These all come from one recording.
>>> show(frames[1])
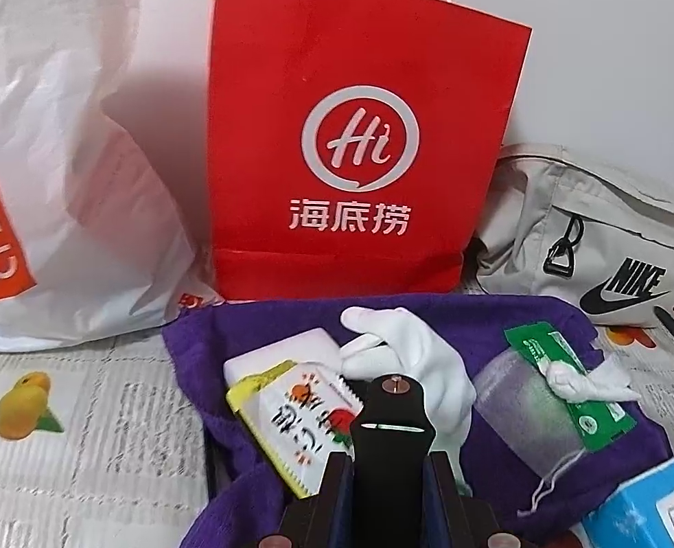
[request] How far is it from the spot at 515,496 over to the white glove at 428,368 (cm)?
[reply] approx. 10.9 centimetres
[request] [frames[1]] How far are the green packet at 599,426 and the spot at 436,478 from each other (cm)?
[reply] approx. 23.9 centimetres
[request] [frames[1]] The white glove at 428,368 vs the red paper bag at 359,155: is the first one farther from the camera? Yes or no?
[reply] no
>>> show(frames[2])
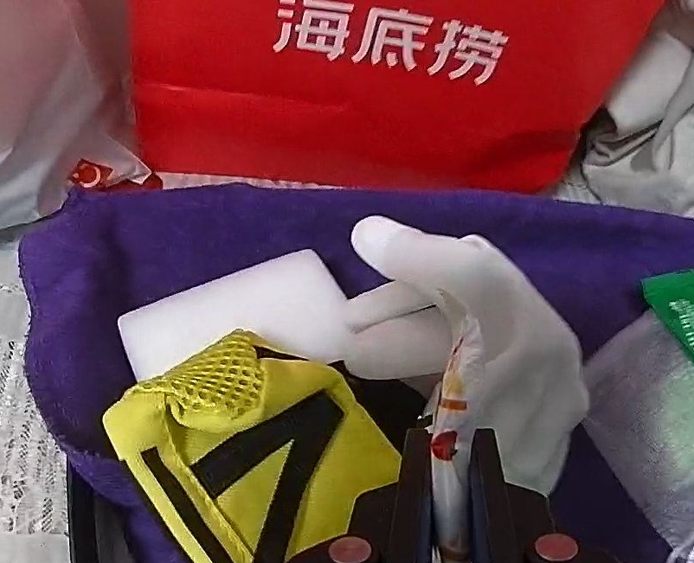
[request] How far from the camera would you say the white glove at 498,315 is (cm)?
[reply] approx. 16.3 centimetres
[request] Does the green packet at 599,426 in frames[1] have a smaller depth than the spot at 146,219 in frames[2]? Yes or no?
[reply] no
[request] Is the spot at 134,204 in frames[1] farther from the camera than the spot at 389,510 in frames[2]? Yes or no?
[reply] yes
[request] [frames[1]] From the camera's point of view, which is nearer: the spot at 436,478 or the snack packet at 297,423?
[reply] the spot at 436,478
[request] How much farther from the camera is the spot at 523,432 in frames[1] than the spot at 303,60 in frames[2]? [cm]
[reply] 6.0 centimetres
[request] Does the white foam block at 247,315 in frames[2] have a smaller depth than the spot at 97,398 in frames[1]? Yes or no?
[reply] yes
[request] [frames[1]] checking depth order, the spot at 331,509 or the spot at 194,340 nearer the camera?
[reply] the spot at 331,509
